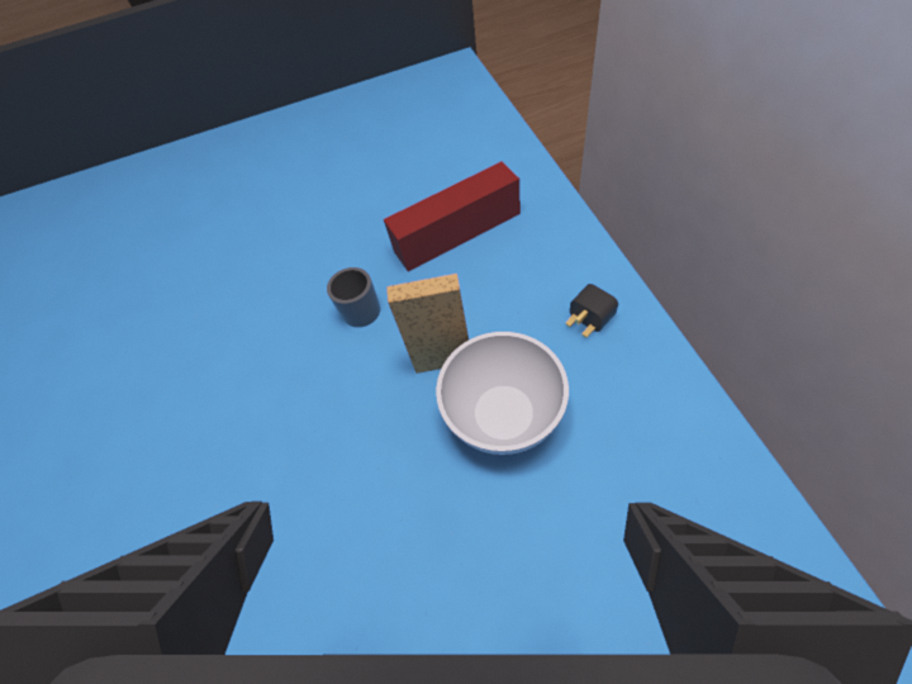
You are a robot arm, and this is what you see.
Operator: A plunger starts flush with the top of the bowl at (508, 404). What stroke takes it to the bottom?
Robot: Around 57 millimeters.
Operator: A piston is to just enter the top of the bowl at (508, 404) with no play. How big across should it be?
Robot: Around 113 millimeters.
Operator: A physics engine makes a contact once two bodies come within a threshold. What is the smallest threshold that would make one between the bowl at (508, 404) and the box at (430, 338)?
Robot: Around 6 millimeters.
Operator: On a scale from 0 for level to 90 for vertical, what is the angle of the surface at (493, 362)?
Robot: Around 60 deg.
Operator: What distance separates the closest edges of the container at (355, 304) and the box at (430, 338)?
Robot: Around 73 millimeters.
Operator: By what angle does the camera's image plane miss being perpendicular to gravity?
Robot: Around 32 deg.
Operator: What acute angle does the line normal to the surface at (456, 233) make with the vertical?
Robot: Around 90 deg.
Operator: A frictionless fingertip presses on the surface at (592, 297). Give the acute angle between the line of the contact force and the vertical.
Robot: Around 1 deg.
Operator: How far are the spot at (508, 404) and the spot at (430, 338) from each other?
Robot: Around 106 millimeters.
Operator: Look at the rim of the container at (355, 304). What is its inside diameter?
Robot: Around 42 millimeters.
